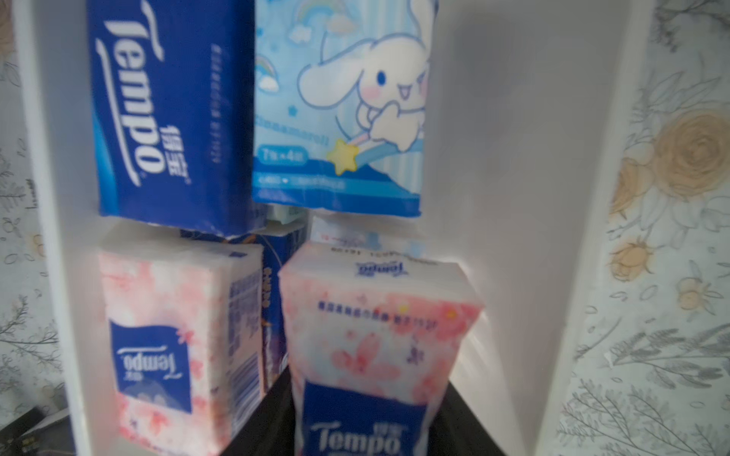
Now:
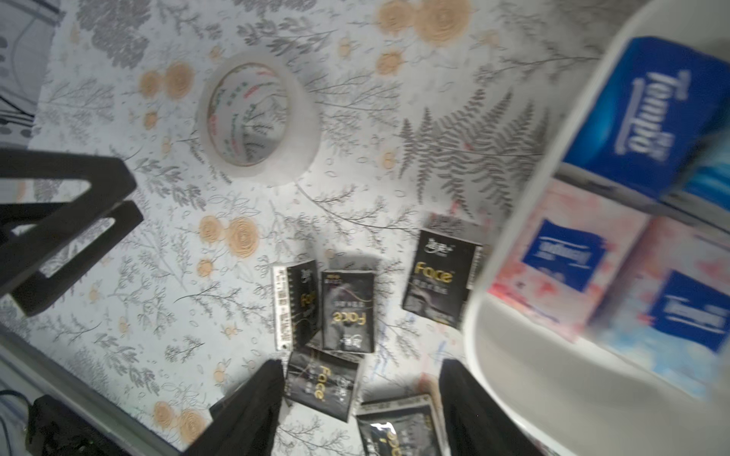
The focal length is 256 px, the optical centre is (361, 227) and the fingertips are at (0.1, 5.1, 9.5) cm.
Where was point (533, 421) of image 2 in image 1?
out of view
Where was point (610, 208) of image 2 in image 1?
[166, 277]
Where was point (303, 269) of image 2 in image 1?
out of view
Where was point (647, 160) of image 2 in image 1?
[173, 179]
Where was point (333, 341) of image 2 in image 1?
out of view
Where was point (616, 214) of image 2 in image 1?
[176, 283]
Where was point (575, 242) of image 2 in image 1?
[152, 344]
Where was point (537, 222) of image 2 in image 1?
[107, 330]
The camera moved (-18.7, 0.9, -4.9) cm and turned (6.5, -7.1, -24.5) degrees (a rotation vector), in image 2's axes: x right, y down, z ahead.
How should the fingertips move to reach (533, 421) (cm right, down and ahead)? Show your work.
In image 1: out of view, so can't triangulate
Depth ~ 14.6 cm
Right of the camera ~ 9.8 cm
Down from the camera ~ 10.4 cm
Offset = (right, down, depth) - fingertips = (9.8, 10.4, 14.6) - (0.1, 5.1, 9.5) = (9.7, 5.3, 5.1) cm
Between the fingers? no
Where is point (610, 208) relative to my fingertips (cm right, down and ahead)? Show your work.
In image 1: (166, 277)
Lens distortion: small
Corrected for the turn = (166, 277) rotated by (-6.5, 7.1, 24.5) degrees = (201, 228)
Parallax in x = 201 - 610 = -409 px
Pixels from centre = 201 - 361 = -160 px
Depth = (focal length * move right - pixels from centre * move ahead) / parallax = (256 * (-18.7) - (-160) * (-4.9)) / (-409) = (-4787.2 - 784) / (-409) = -5571.2 / (-409) = 13.6 cm
Right of the camera = (x - centre x) * depth / focal length = (610 - 361) * 13.6 / 256 = 13.2 cm
Down from the camera = (y - centre y) * depth / focal length = (208 - 227) * 13.6 / 256 = -1.0 cm
Offset = (right, down, depth) - fingertips = (13.2, -1.0, 13.6) - (0.1, 5.1, 9.5) = (13.1, -6.1, 4.1) cm
Between the fingers? no
